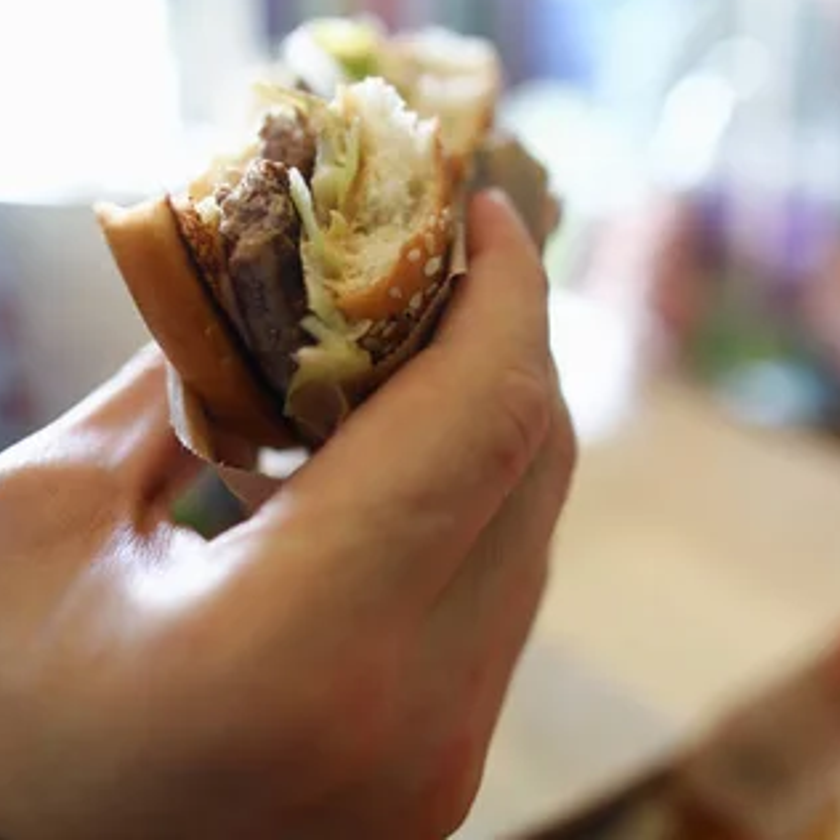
**Question:** What is the maximum extent of the hamburger at x=320, y=232? Answer in a sentence.
**Answer:** Tip to tip, the hamburger at x=320, y=232 measures about 9.9 cm.

**Question:** Compute the norm of the vector from the hamburger at x=320, y=232 to the meat patty at x=267, y=269. Reply in plain English.
**Answer:** Straight-line distance, the hamburger at x=320, y=232 to the meat patty at x=267, y=269: 1.3 cm.

